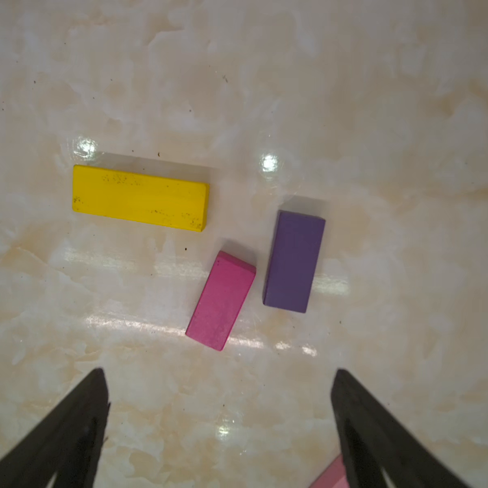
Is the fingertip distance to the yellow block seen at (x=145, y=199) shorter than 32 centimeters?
yes
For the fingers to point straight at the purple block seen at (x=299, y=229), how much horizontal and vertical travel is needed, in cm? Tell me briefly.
4.7 centimeters right and 1.2 centimeters up, then it's aligned.
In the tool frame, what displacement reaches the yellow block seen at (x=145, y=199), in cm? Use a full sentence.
The gripper should go 5.6 centimeters left, 2.7 centimeters up and 11.2 centimeters forward.
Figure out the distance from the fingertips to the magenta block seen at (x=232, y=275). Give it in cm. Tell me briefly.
9.4 centimeters away.
